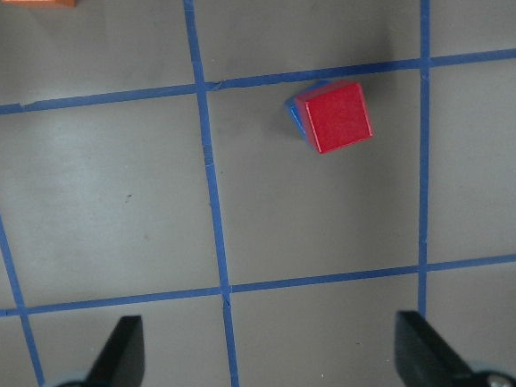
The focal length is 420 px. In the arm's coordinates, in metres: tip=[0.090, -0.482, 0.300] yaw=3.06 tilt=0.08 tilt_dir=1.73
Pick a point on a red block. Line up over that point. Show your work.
Red block: at (334, 114)
Going straight down, the gripper lands at: (241, 172)
Error right in the picture ≈ 0.077 m
Error up in the picture ≈ 0.066 m
Picture right, in the arm's axes = (cos(yaw), sin(yaw)) = (cos(3.06), sin(3.06)) = (-0.997, 0.082)
Picture up, in the arm's axes = (-sin(yaw), cos(yaw)) = (-0.082, -0.997)
Move = error right * picture right + error up * picture up = 0.077 * (-0.997, 0.082) + 0.066 * (-0.082, -0.997) = (-0.082, -0.059) m
New position = tip + move = (0.090, -0.482) + (-0.082, -0.059) = (0.008, -0.541) m
Distance to move = sqrt((-0.082)^2 + (-0.059)^2) = 0.101 m
Lined up before the move (within 0.02 m)? 0.101 >= 0.02, so no
